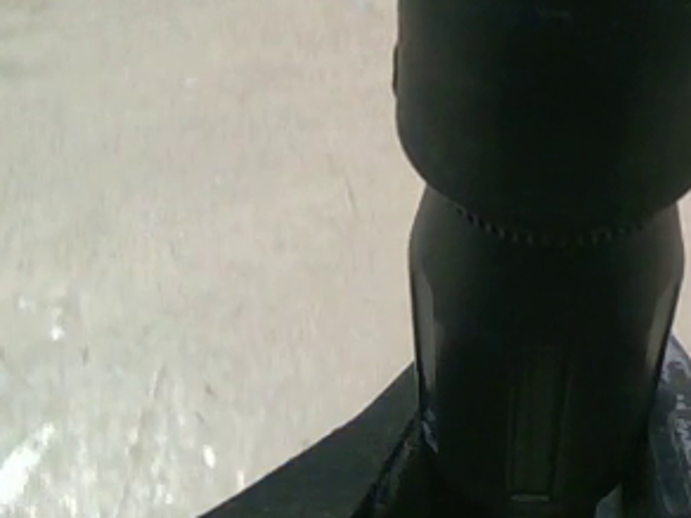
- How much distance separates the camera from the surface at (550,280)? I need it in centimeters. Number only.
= 8.4
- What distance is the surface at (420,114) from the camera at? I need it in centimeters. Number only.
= 7.9
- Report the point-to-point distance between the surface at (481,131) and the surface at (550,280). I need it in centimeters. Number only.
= 1.6
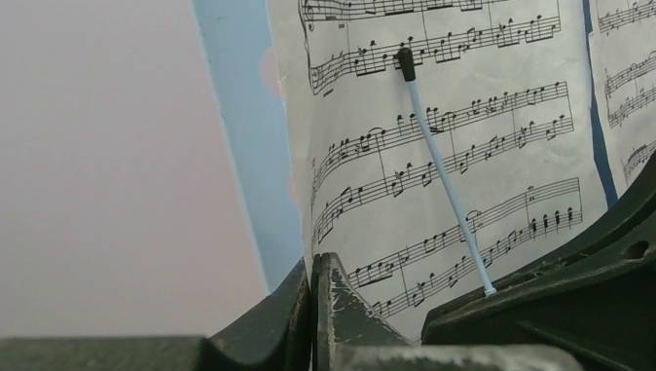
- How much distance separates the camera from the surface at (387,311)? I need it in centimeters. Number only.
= 18.0
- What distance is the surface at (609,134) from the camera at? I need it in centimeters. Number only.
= 22.8
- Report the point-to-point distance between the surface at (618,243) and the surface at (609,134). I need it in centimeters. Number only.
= 11.8
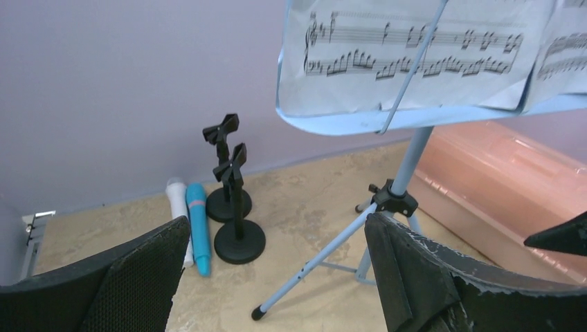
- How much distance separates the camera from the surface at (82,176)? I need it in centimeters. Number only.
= 64.9
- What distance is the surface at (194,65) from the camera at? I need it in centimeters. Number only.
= 60.0
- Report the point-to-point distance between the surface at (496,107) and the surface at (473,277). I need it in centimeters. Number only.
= 22.8
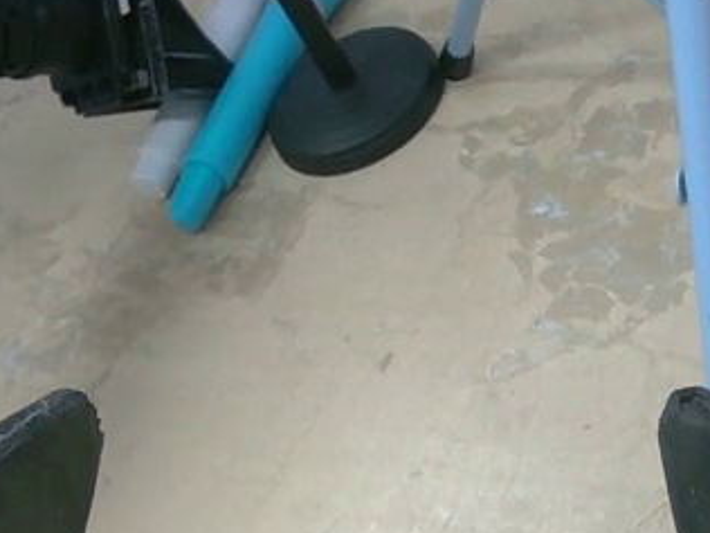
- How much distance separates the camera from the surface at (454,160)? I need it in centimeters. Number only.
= 51.9
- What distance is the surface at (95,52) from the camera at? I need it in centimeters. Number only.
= 54.4
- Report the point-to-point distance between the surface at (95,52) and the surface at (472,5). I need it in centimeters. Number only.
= 20.8
